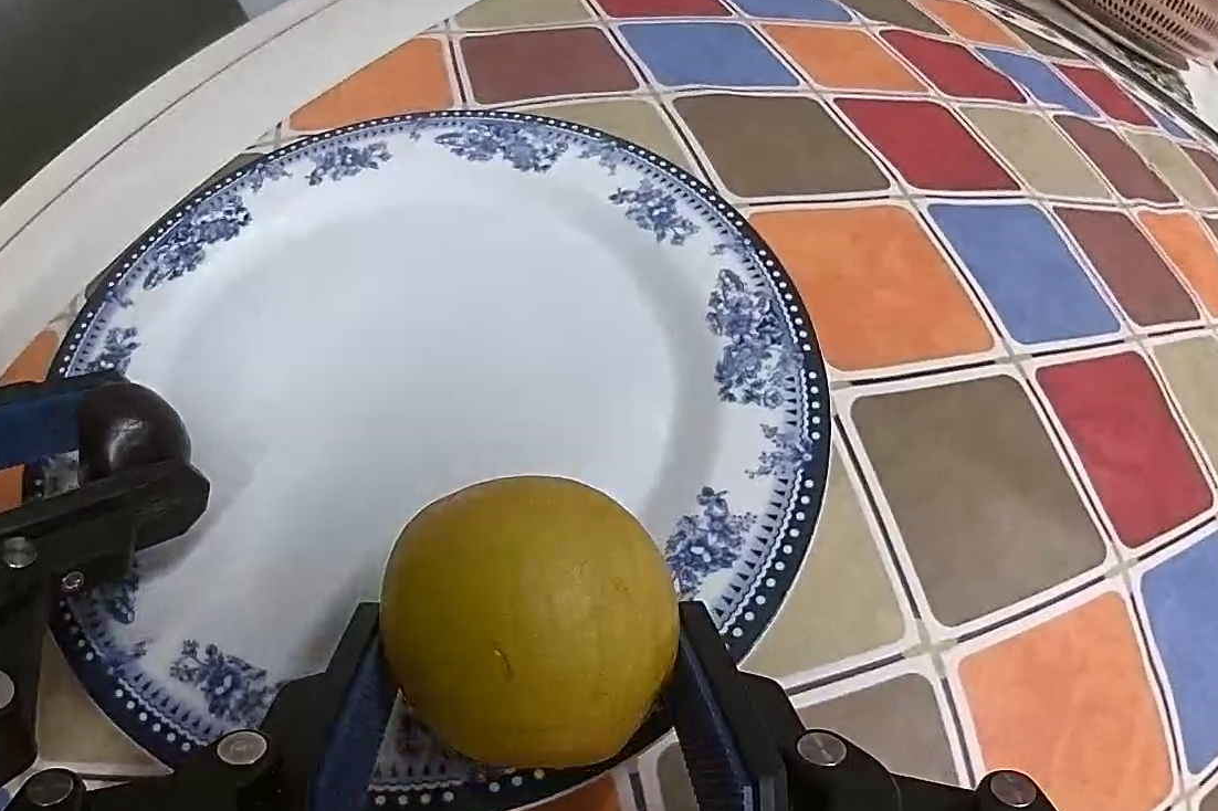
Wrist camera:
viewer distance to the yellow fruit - 89 mm.
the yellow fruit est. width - 45 mm.
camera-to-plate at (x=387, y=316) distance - 187 mm.
